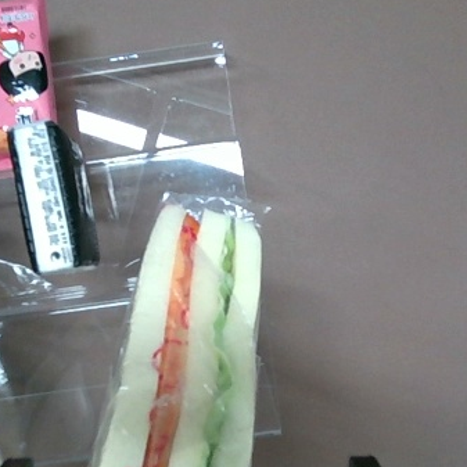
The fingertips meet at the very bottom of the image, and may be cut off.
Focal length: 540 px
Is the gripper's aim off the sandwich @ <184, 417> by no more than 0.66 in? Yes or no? yes
